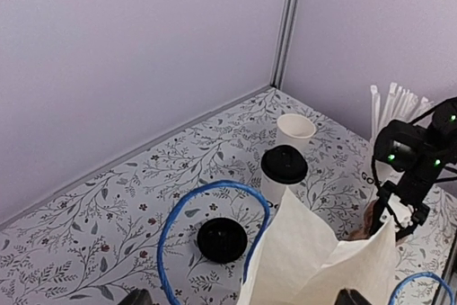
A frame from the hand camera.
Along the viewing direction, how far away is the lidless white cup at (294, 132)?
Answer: 0.687m from the camera.
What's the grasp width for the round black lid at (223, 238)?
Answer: Something like 0.089m.
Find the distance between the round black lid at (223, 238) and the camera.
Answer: Looks like 0.548m.
